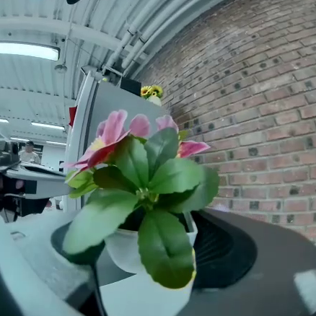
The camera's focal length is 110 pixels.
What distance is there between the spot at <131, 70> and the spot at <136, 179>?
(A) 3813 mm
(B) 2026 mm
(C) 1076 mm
B
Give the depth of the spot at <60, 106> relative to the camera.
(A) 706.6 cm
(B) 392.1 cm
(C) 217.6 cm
C
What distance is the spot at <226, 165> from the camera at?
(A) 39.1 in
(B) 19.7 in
B
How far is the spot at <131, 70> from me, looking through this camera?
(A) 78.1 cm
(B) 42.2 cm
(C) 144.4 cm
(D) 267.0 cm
C
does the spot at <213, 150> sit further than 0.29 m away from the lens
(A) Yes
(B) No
A
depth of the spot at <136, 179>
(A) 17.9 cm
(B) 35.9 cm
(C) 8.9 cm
C
